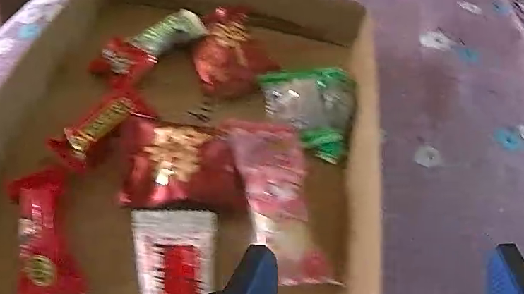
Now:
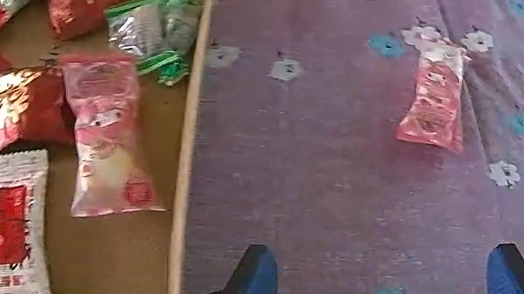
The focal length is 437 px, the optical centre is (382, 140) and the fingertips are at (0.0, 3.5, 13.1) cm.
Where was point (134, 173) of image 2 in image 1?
[310, 247]
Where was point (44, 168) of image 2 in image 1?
[211, 230]
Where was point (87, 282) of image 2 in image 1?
out of view
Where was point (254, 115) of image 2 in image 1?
[404, 199]
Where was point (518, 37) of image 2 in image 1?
out of view
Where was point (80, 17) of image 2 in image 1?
[233, 77]
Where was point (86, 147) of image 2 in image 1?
[263, 217]
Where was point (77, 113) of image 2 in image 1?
[247, 181]
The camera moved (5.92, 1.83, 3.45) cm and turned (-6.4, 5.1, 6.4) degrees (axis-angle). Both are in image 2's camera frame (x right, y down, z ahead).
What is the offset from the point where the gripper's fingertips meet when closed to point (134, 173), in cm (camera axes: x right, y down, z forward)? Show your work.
Match in image 1: (310, 247)
Lens distortion: too large to triangulate
Depth by eye ≈ 16.3 cm
Right of the camera ≈ -10.5 cm
Down from the camera ≈ 1.4 cm
From the fingertips = (right, down, depth) − fingertips = (-10.5, 1.4, 16.3) − (0.0, 3.5, 13.1) = (-10.5, -2.1, 3.2) cm
If I closed now, would that point be between the fingertips? no
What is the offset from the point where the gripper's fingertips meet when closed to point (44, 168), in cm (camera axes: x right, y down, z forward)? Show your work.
Match in image 1: (211, 230)
Lens distortion: too large to triangulate
Depth by eye ≈ 15.2 cm
Right of the camera ≈ -15.1 cm
Down from the camera ≈ 1.3 cm
From the fingertips = (right, down, depth) − fingertips = (-15.1, 1.3, 15.2) − (0.0, 3.5, 13.1) = (-15.1, -2.2, 2.1) cm
If I closed now, would that point be between the fingertips? no
